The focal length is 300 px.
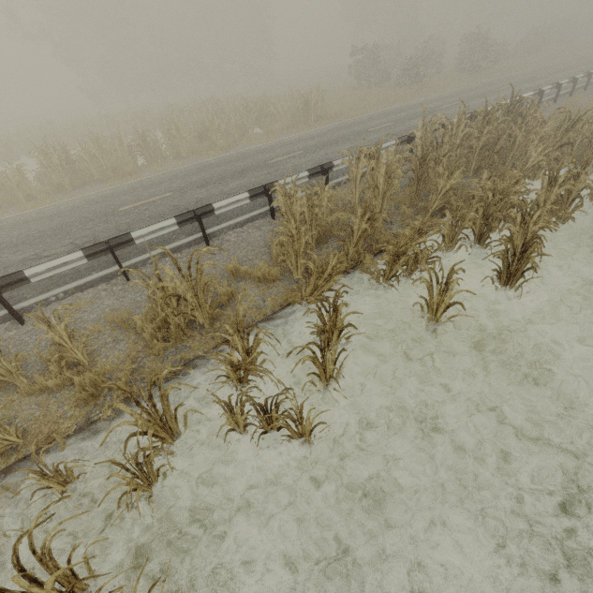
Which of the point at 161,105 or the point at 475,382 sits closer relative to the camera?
the point at 475,382

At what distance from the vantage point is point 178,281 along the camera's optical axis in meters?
4.37

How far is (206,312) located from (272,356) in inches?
55.7

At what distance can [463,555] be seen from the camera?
10.6 ft

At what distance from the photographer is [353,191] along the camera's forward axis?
8181 millimetres

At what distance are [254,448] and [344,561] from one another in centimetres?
171

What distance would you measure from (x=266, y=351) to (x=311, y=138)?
42.2ft

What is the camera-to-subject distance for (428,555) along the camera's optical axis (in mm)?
3264

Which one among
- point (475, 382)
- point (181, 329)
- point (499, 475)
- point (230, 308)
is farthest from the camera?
point (230, 308)

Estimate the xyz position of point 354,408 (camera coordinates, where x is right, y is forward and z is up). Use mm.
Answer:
(904, 4669, -1746)

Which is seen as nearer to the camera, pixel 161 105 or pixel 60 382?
pixel 60 382

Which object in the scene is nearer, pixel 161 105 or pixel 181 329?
pixel 181 329

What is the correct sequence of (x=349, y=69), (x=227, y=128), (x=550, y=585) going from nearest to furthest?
(x=550, y=585) < (x=227, y=128) < (x=349, y=69)

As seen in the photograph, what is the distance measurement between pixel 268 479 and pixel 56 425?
3.10 metres

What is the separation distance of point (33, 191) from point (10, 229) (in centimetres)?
490

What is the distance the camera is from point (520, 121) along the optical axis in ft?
29.4

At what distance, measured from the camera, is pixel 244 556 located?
344 cm

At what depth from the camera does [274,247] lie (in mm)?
6481

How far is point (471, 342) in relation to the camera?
5.40 metres

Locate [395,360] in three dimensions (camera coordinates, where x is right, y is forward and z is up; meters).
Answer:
(1.75, 5.28, -1.12)

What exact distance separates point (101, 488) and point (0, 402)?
6.69ft

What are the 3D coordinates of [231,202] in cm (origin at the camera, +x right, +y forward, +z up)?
(-166, 770, 241)

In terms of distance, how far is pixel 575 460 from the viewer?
379 cm
